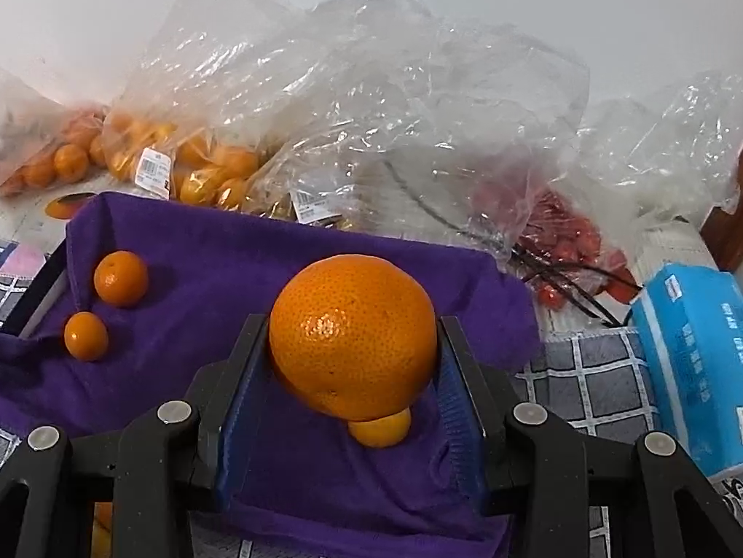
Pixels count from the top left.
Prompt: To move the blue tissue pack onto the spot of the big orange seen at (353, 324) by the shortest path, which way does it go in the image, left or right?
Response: Left

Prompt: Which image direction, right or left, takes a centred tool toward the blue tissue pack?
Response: Right

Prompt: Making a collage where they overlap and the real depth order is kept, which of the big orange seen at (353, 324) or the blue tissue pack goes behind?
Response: The blue tissue pack

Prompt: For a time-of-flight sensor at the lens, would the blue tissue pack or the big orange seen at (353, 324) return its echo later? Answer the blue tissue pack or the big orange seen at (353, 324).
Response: The blue tissue pack

